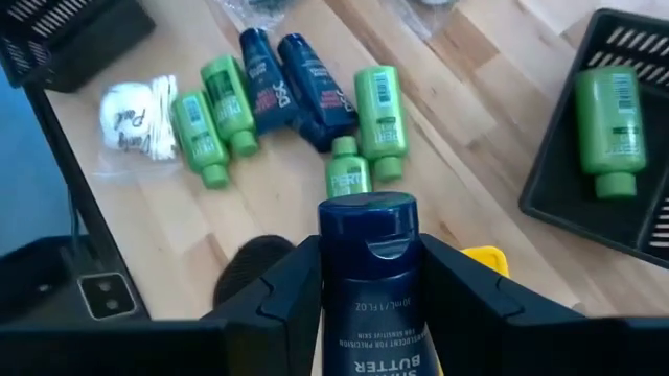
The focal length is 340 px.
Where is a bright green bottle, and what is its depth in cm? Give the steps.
Pixel: (347, 170)
Endpoints: (326, 169), (366, 162)
Size in pixels = √((366 − 326)² + (169 − 162)²) = 41 px
Real size ≈ 3.4 cm
Depth = focal length × real size ÷ size in pixels = 340 × 3.4 ÷ 41 = 28.2 cm
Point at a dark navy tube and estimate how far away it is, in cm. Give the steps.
Pixel: (377, 344)
Endpoints: (324, 286), (420, 283)
Size in pixels = √((420 − 324)² + (286 − 283)²) = 96 px
Real size ≈ 2.6 cm
Depth = focal length × real size ÷ size in pixels = 340 × 2.6 ÷ 96 = 9.2 cm
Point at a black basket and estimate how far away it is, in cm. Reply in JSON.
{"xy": [100, 31], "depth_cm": 33.9}
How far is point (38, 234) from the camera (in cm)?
35.8
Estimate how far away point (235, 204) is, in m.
0.321
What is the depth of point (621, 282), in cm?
24.8
